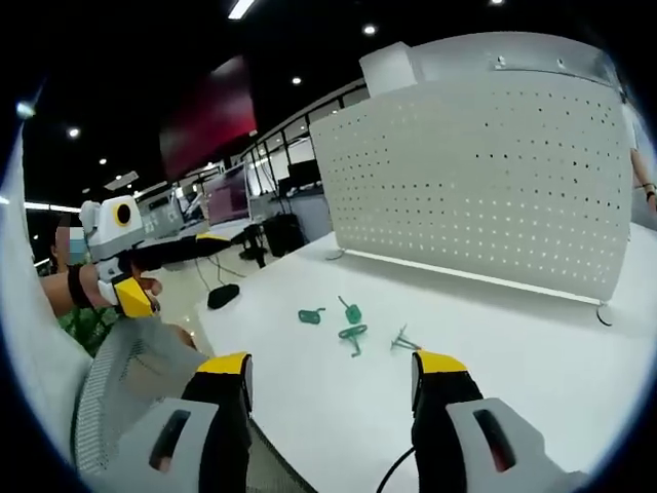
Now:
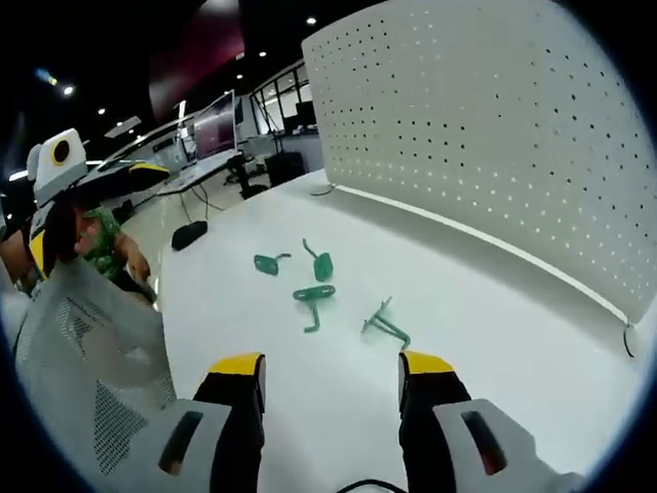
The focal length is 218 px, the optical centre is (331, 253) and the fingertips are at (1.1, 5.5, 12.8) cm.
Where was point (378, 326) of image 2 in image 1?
[401, 346]
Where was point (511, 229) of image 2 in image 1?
[497, 267]
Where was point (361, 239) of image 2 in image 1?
[376, 291]
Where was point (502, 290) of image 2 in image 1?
[497, 312]
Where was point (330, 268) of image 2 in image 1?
[359, 314]
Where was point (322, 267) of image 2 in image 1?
[353, 314]
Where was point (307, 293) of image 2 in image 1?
[348, 332]
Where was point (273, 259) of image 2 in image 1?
[315, 312]
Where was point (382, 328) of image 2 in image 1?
[404, 346]
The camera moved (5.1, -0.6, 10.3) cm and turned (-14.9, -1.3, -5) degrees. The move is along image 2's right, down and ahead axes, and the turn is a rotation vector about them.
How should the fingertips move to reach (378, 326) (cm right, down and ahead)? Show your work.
Same point in image 1: (401, 346)
Lens distortion: too large to triangulate
Depth ≈ 19.3 cm
Right of the camera ≈ 4.3 cm
Down from the camera ≈ 6.9 cm
From the fingertips = (right, down, depth) - fingertips = (4.3, 6.9, 19.3) - (1.1, 5.5, 12.8) = (3.2, 1.4, 6.5) cm
Between the fingers? no
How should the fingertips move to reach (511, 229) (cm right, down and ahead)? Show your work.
Same point in image 1: (497, 267)
Lens distortion: too large to triangulate
Depth ≈ 21.9 cm
Right of the camera ≈ 24.4 cm
Down from the camera ≈ -3.3 cm
From the fingertips = (right, down, depth) - fingertips = (24.4, -3.3, 21.9) - (1.1, 5.5, 12.8) = (23.3, -8.8, 9.1) cm
Between the fingers? no
